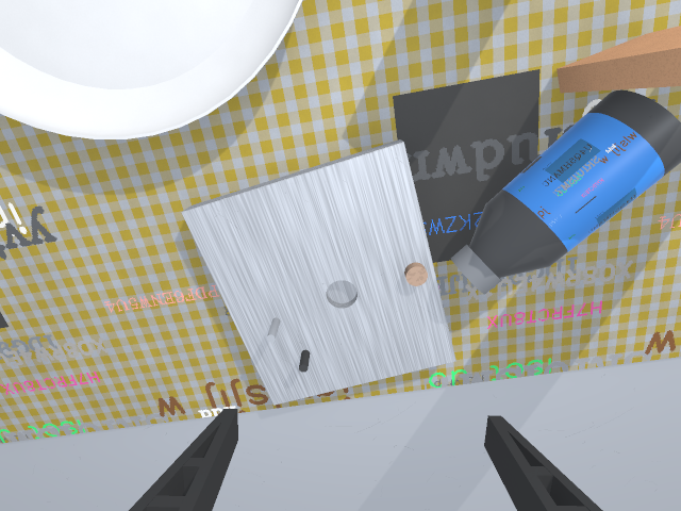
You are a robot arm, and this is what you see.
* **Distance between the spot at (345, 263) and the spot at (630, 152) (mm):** 160 mm
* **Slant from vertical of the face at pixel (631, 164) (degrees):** 83 degrees
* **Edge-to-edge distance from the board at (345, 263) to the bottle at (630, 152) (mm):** 11 mm
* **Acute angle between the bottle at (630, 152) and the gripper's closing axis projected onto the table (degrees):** 48 degrees
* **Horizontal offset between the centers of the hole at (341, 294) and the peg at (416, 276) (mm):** 50 mm
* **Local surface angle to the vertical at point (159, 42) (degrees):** 90 degrees
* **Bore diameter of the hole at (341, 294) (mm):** 21 mm
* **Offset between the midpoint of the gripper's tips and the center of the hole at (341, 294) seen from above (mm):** 16 mm
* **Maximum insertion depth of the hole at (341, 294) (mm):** 7 mm
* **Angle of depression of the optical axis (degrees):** 68 degrees
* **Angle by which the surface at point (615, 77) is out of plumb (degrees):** 0 degrees
